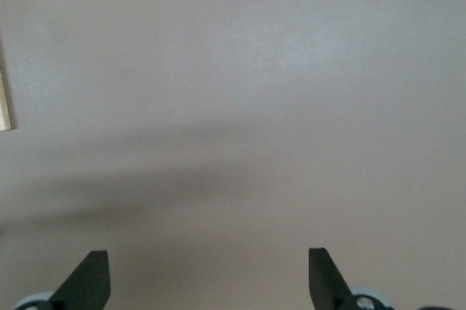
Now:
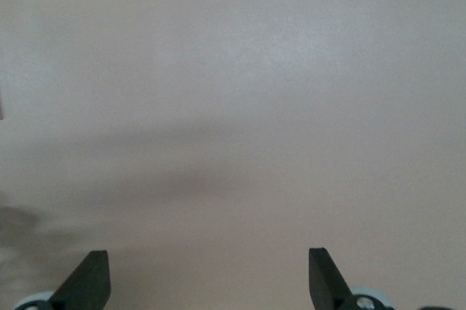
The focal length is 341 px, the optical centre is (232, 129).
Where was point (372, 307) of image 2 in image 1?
on the gripper
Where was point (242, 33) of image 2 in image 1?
[257, 36]
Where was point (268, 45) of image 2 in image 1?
[284, 48]
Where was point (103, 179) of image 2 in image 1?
[116, 188]
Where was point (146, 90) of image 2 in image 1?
[159, 97]
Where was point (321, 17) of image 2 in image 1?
[339, 16]
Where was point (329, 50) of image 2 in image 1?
[348, 51]
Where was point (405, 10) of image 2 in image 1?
[429, 7]
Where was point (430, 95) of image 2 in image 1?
[457, 97]
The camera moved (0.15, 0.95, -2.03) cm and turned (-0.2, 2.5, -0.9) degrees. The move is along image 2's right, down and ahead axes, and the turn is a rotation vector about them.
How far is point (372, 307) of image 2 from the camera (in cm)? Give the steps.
Same point in image 1: it moves with the camera, so can't triangulate
Depth: about 10.1 cm
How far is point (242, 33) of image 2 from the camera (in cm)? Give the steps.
Same point in image 1: (257, 36)
Lens distortion: small
With the camera's turn undone = (257, 36) rotated by (0.2, -2.5, 0.9) degrees = (244, 35)
Disparity in x = 244 - 242 = 2 px, too small to triangulate
Depth: about 59.6 cm
